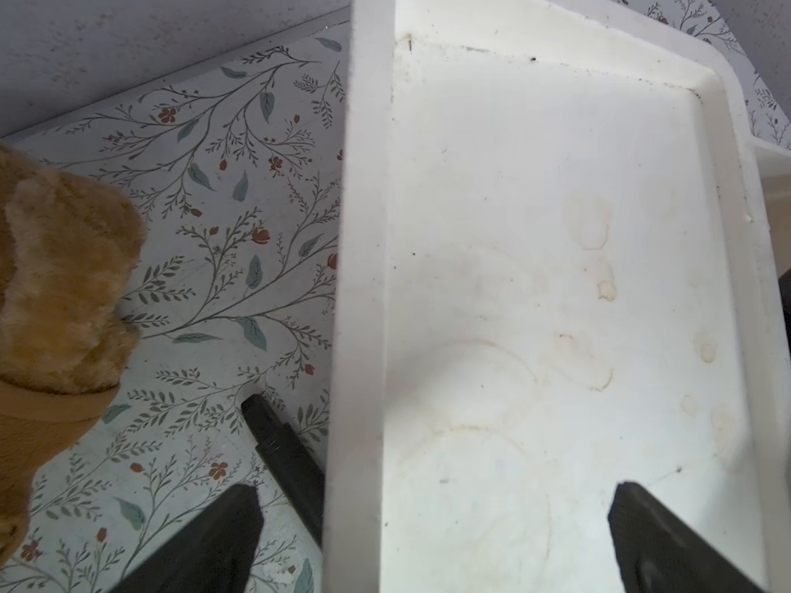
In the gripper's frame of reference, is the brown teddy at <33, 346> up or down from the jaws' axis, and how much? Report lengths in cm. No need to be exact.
5 centimetres down
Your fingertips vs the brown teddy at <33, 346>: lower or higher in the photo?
lower
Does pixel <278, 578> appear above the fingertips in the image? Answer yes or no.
no
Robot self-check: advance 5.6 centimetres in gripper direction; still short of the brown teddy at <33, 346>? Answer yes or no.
yes
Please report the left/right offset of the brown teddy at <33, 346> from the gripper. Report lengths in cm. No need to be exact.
26 centimetres left
